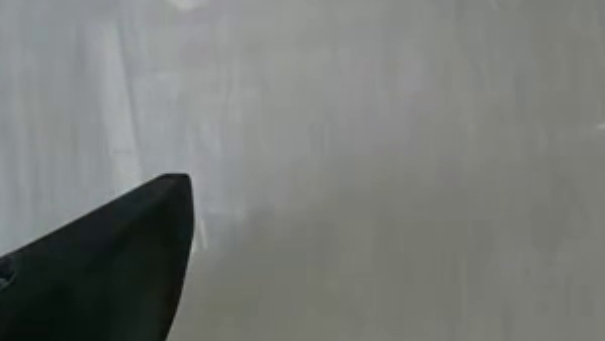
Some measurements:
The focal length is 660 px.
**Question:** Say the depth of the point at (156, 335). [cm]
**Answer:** Somewhere near 9.7 cm.

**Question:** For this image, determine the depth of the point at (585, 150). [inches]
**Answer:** Around 8.4 in.

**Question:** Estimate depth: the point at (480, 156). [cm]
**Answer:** I'd estimate 21.2 cm.

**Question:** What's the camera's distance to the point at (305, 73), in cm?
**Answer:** Approximately 21.3 cm.

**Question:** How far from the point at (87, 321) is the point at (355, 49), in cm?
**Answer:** Estimated: 15.4 cm.

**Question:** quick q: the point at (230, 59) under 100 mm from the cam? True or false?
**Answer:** False

